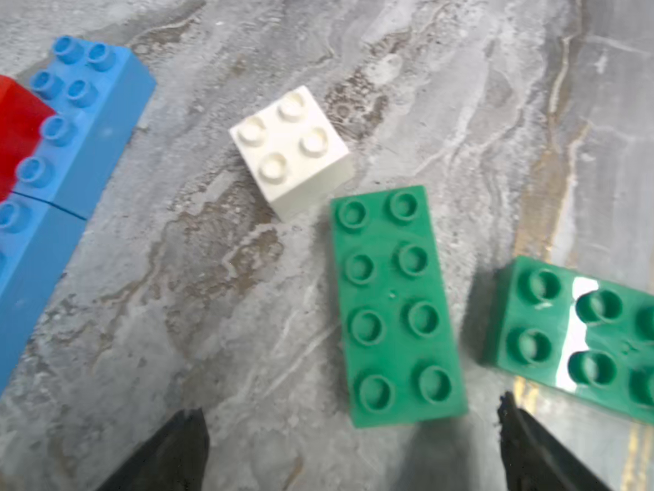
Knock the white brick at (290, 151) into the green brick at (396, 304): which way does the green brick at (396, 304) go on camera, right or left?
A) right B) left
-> A
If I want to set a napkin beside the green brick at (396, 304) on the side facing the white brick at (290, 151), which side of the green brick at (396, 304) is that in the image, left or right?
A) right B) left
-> B
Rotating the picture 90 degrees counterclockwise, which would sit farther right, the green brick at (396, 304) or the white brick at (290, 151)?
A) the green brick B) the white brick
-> A
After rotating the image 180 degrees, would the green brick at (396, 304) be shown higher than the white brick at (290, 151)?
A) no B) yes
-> B
